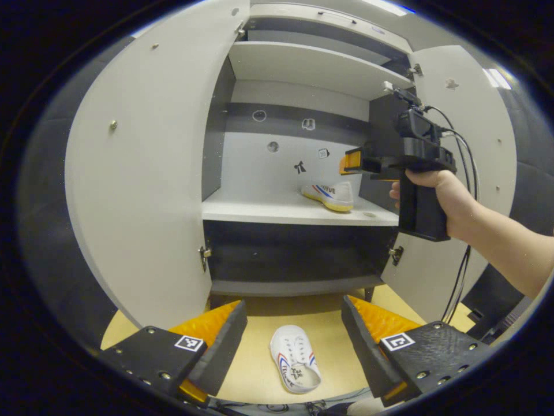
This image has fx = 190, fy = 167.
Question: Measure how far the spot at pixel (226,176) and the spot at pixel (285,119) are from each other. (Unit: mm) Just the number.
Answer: 257

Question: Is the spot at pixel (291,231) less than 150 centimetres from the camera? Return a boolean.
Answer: true

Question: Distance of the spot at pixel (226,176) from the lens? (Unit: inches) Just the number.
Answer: 20.9

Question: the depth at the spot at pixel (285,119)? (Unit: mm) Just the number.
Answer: 473

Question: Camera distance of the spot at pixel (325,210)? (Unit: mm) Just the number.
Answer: 395

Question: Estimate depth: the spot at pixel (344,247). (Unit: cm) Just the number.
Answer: 61.1

